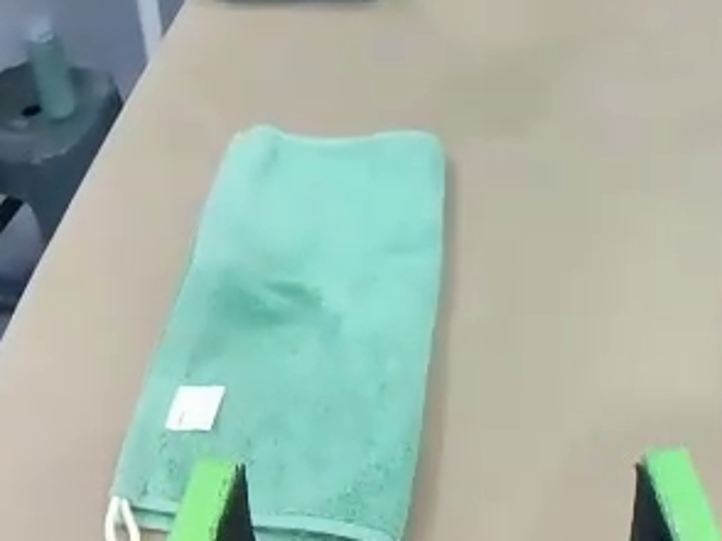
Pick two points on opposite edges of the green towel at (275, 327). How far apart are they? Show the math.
Physical size ≈ 16.9 cm
Endpoints: (172, 311), (428, 353)
Size in the image = √((428 - 172)² + (353 - 311)²) = 259 px
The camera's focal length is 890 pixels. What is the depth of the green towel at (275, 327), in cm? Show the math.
Depth = focal length · physical size / size in the image = 890 · 16.9 / 259 = 58.1 cm
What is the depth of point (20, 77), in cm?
151.1
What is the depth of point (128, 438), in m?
0.495
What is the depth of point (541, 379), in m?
0.550
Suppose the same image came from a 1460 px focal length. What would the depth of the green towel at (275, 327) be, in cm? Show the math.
Depth = focal length · physical size / size in the image = 1460 · 16.9 / 259 = 95.3 cm
